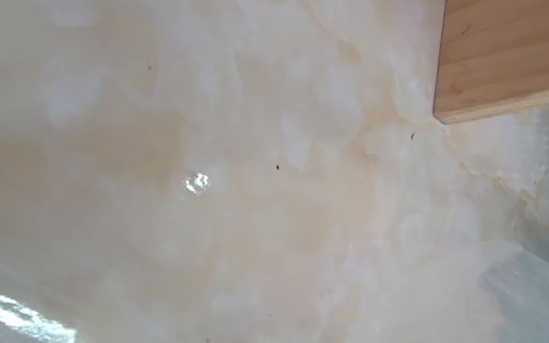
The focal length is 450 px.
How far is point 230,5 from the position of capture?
0.16 meters

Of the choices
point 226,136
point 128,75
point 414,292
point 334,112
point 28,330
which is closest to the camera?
point 28,330

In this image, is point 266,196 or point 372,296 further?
point 372,296

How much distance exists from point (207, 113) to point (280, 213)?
1.71 inches

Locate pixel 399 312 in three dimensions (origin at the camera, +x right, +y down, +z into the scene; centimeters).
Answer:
(5.8, 6.2, 20.8)

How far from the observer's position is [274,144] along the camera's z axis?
16.9 cm

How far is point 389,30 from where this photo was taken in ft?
0.72

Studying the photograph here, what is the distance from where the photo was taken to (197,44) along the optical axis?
0.15m

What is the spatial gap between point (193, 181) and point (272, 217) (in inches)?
1.35

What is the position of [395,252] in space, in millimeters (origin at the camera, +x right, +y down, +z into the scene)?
(55, 36, 210)

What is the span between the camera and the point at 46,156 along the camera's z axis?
0.12 metres

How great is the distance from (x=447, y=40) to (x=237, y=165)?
148 millimetres

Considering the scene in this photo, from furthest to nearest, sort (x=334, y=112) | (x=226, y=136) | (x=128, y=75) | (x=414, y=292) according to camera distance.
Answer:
(x=414, y=292) > (x=334, y=112) > (x=226, y=136) > (x=128, y=75)

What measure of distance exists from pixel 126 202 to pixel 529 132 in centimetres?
28.0

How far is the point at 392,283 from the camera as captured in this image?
206 millimetres

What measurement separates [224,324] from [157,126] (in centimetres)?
6.4

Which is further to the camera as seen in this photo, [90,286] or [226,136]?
[226,136]

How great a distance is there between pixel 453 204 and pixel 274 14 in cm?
13.8

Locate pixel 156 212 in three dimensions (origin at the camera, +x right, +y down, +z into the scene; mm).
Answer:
(-36, 12, 136)

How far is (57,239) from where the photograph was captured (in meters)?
0.12

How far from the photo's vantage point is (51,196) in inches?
4.64

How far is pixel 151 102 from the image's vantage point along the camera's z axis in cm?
14.0

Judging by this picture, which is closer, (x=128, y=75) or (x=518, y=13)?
(x=128, y=75)
